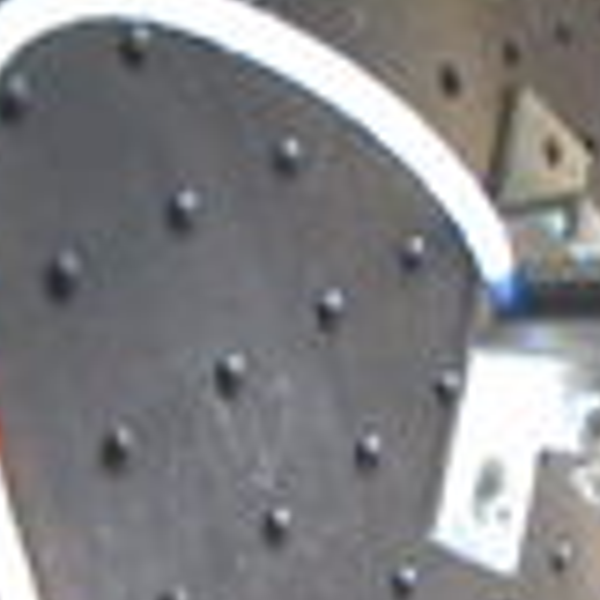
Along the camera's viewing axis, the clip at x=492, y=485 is 17.9 centimetres out.
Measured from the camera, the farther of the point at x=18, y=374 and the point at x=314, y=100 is the point at x=314, y=100.
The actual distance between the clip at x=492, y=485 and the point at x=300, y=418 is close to 5.4 centimetres.
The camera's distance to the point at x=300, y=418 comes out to 15.4 centimetres.
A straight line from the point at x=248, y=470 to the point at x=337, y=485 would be 2.1 centimetres long.
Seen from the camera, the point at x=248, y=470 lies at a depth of 14.8 centimetres.
